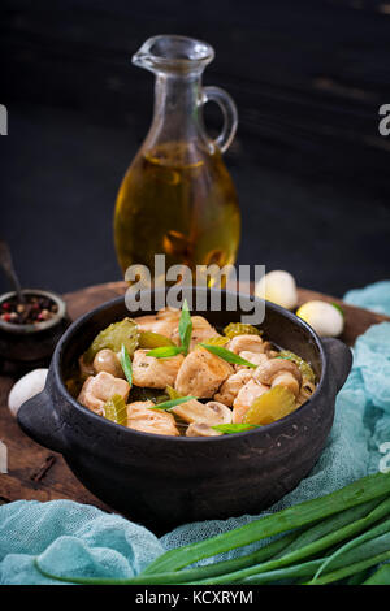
Operator: Is the black clay bowl seen at (x=182, y=460)'s width under 3.6in?
A) No
B) Yes
Robot: A
Operator: will need to grip the glass jug of olive oil, how wide is it
A) 3in
B) 13in
C) 6in
D) 1in
Robot: A
Operator: How much distance lies between the black clay bowl seen at (x=182, y=460) and the green herb garnish seen at (x=228, y=355), point to point?
A) 4in
B) 2in
Robot: A
Operator: Is it the glass jug of olive oil or the green herb garnish seen at (x=228, y=355) that's closer to the camera?
A) the green herb garnish
B) the glass jug of olive oil
Robot: A
Operator: For my depth test, please say which of the black clay bowl seen at (x=182, y=460) and the whole white mushroom seen at (x=26, y=389) is the farther object.
A) the whole white mushroom
B) the black clay bowl
Robot: A
